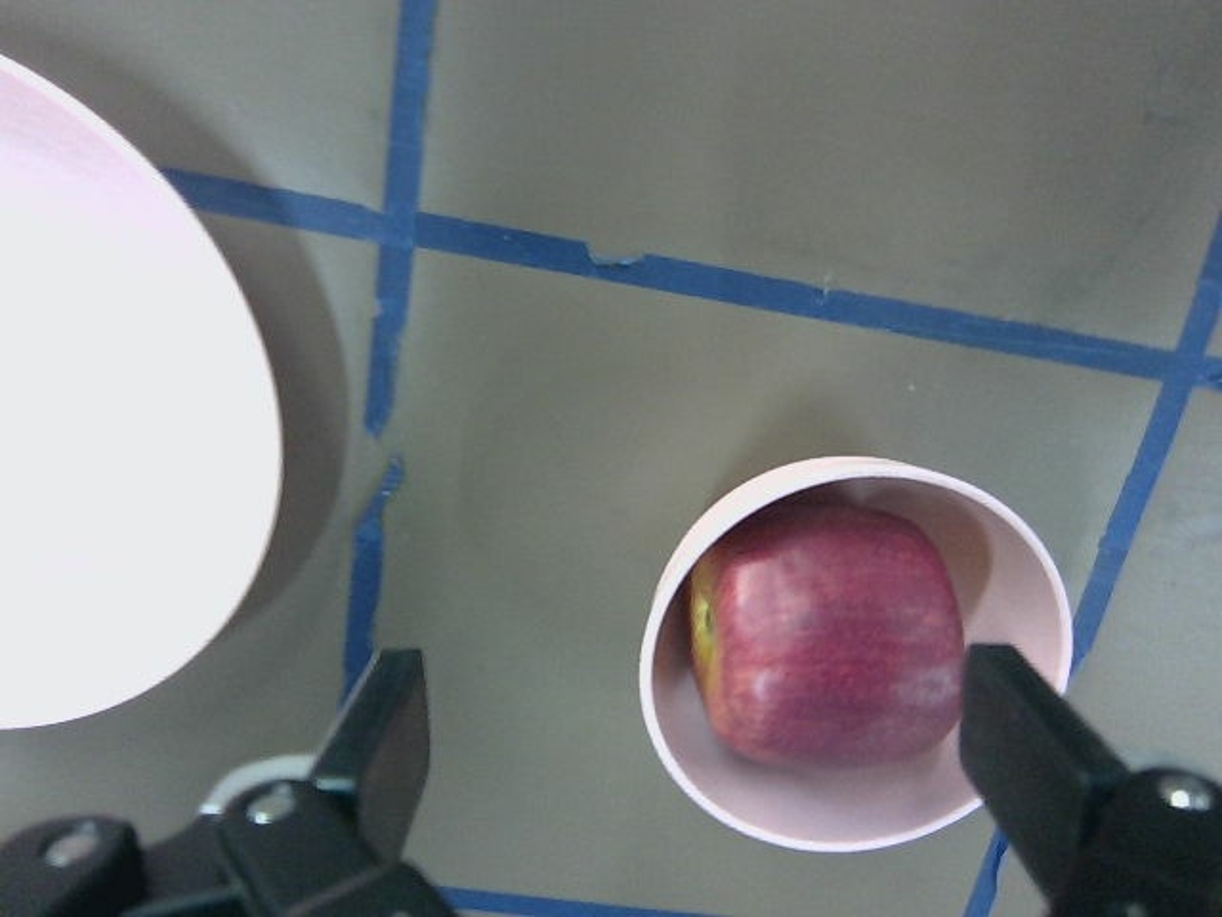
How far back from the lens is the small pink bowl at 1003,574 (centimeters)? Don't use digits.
Twenty-six centimetres
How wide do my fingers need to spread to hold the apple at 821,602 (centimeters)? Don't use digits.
Seven centimetres
